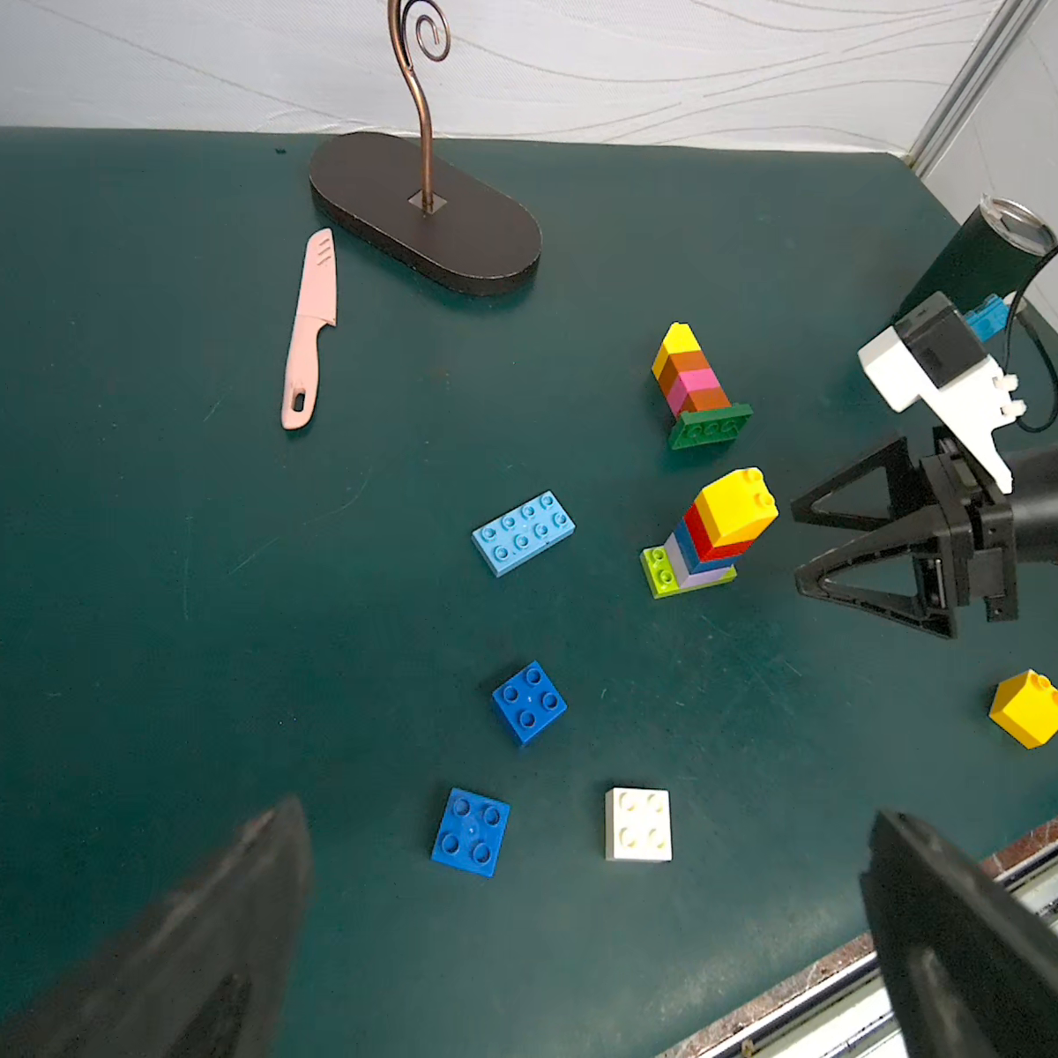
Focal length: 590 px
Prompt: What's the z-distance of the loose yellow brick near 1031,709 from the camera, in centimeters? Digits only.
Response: 39.7

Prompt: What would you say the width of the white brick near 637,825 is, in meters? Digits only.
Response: 0.035

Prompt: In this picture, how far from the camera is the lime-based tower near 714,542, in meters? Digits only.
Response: 0.349

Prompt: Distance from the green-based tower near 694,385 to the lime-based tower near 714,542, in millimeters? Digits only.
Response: 154

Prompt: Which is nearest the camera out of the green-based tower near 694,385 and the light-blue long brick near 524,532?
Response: light-blue long brick

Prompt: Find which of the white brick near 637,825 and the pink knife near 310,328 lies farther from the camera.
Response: pink knife

